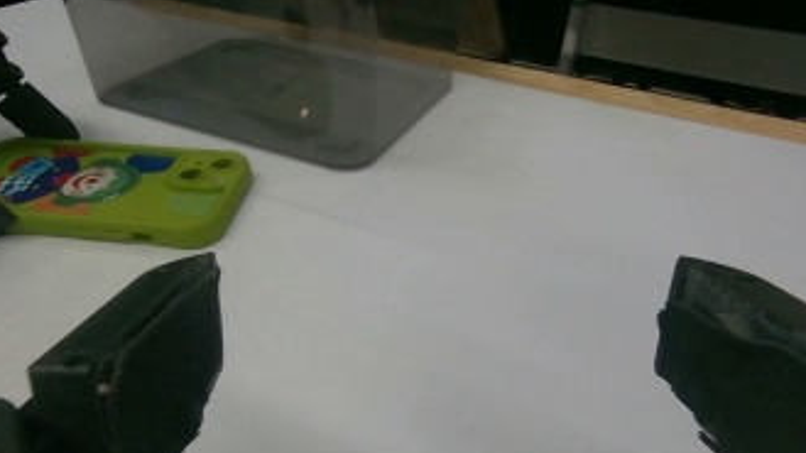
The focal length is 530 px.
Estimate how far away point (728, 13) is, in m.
1.523
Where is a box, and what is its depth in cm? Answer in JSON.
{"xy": [278, 52], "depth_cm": 28.6}
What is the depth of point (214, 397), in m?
0.192
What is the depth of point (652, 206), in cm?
29.7
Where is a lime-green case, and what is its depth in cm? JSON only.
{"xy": [82, 189], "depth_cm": 27.4}
